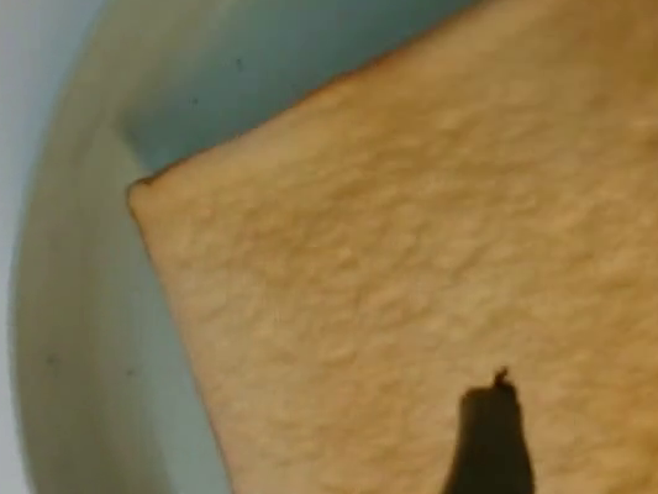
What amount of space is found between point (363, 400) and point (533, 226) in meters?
0.040

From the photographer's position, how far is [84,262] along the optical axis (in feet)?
0.710

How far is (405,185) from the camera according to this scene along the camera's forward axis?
7.22 inches

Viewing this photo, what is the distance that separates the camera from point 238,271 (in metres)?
0.195

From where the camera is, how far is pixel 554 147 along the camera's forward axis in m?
0.174

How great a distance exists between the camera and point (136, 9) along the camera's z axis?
0.697ft

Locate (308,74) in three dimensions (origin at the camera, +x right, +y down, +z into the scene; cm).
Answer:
(-0.4, -3.3, 21.0)

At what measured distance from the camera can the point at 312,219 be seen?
190 millimetres

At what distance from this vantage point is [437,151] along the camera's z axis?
0.181m

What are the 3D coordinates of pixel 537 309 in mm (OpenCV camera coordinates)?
(33, 10, 175)

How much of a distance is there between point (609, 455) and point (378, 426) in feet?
0.121

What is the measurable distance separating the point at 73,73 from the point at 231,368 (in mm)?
64

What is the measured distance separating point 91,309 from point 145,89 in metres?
0.043

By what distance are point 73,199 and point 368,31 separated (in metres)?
0.065

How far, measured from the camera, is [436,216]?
7.13 inches

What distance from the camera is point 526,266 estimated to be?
17.6cm

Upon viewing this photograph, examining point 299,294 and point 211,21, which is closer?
point 299,294

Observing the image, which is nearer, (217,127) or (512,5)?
(512,5)

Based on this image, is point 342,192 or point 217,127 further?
point 217,127

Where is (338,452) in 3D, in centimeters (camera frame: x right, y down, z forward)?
(0.2, 3.4, 18.8)

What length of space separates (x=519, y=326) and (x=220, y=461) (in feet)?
0.220
